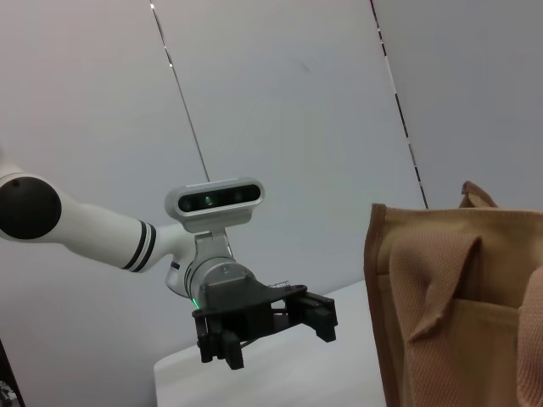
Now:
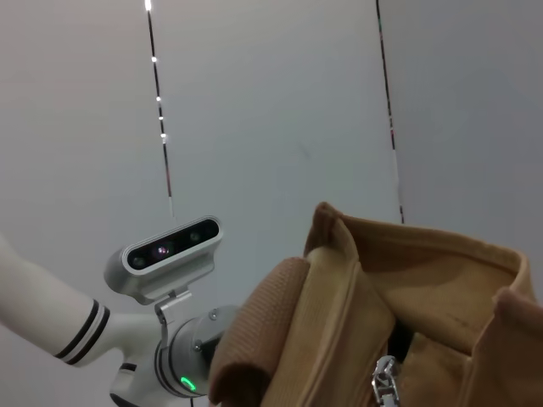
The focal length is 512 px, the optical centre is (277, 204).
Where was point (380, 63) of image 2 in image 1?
out of view
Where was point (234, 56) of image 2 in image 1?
out of view
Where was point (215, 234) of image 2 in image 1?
moved
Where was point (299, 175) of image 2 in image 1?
[302, 89]
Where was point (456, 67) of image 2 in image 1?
out of view
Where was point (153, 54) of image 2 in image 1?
out of view
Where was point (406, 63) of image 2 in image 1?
out of view
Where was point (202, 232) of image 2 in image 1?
moved
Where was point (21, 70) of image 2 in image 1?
[34, 34]
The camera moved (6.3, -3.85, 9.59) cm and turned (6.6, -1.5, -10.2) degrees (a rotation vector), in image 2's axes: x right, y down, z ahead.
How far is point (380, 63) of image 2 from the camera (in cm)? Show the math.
In image 1: out of view, so can't triangulate
Estimated depth ≈ 93.5 cm
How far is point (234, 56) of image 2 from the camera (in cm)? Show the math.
In image 1: out of view, so can't triangulate
Estimated depth ≈ 86.9 cm
